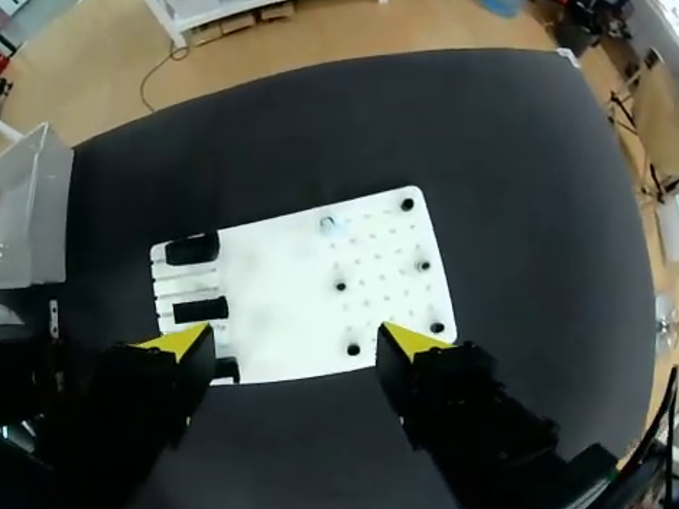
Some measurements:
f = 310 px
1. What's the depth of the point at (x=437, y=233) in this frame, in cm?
29.5
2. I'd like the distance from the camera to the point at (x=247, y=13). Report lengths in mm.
1174
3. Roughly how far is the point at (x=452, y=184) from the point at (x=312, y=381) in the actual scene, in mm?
243
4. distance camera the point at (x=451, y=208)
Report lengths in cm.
29.8
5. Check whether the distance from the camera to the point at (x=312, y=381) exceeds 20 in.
No.
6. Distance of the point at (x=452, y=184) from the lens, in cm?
30.1
